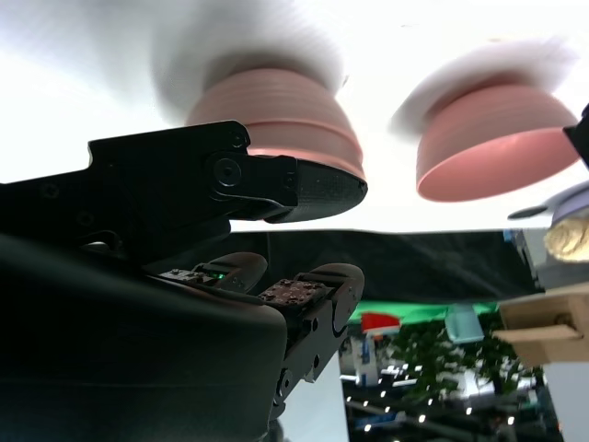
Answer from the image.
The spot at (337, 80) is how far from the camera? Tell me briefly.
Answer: Depth: 254mm.
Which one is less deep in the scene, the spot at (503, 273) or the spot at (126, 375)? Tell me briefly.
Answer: The nearer one is the spot at (126, 375).
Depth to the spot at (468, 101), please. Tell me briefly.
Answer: Close to 269mm.
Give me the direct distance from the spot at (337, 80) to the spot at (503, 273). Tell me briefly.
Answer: Around 821mm.
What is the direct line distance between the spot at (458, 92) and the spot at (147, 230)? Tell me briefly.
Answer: I'd say 287mm.
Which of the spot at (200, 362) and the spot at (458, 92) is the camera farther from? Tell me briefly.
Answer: I'd go with the spot at (458, 92).
